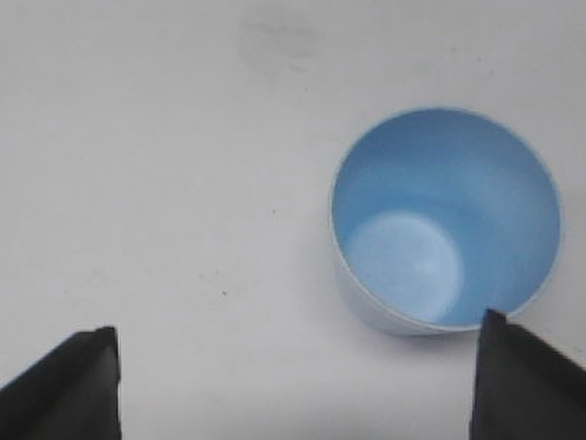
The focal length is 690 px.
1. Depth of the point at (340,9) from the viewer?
329 mm
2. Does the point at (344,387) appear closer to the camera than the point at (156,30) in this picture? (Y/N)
Y
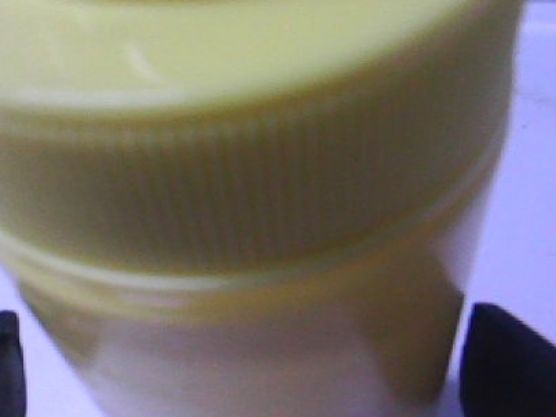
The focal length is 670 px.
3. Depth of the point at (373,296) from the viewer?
99 mm
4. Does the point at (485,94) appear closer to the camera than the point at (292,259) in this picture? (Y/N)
N
